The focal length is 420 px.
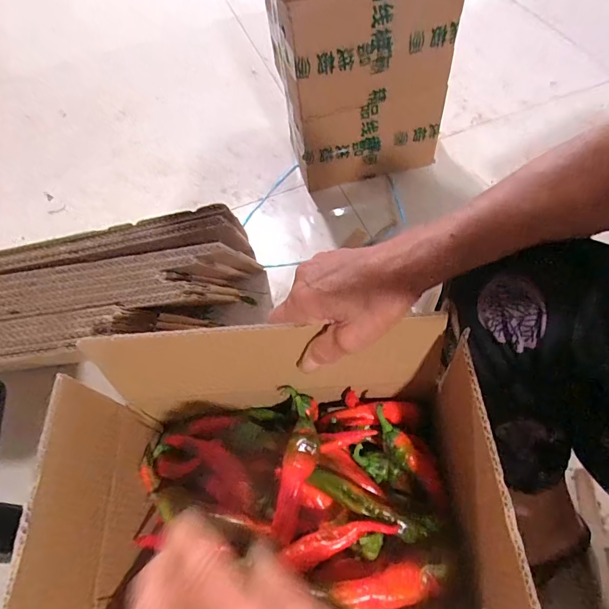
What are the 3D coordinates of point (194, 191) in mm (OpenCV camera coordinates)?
(-244, -251, 946)

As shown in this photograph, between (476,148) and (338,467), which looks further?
(476,148)

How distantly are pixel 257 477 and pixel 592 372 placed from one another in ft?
0.949

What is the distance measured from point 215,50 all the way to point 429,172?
62.7 centimetres

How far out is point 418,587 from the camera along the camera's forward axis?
29.0cm

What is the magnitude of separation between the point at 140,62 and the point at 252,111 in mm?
348

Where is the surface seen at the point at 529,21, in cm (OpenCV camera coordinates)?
(53.5, -67.1, 98.0)

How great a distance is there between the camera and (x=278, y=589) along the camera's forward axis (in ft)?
0.657

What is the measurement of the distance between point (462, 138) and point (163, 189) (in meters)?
0.655

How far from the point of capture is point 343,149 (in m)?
0.792

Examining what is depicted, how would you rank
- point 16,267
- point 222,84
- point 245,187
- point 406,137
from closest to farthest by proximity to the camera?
point 16,267 → point 406,137 → point 245,187 → point 222,84

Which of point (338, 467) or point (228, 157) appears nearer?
point (338, 467)

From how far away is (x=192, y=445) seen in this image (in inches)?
14.77

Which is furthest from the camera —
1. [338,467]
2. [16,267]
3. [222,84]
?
[222,84]

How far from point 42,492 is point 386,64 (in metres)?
0.690

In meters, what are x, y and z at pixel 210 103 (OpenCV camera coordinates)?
(-0.221, -0.477, 1.012)

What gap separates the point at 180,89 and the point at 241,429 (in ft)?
3.065

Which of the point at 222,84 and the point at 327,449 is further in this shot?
the point at 222,84

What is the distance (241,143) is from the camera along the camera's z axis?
3.146ft

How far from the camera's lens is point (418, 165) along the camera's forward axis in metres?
0.847

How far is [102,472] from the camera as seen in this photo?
346mm

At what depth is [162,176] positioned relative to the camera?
3.098 ft

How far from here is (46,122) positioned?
1.056m
